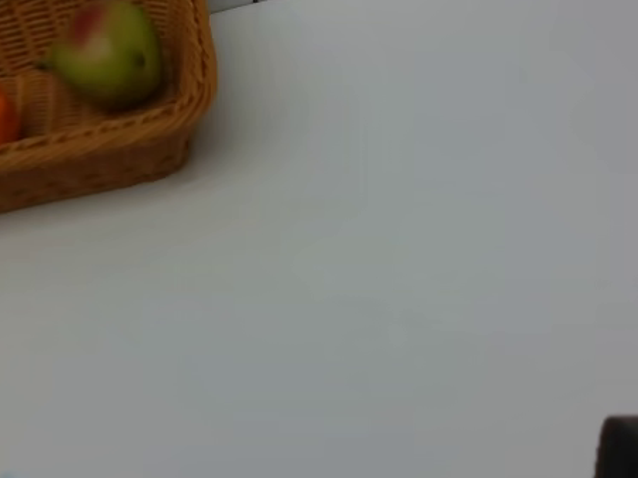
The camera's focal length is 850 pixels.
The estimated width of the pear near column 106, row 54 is 7.0 cm.
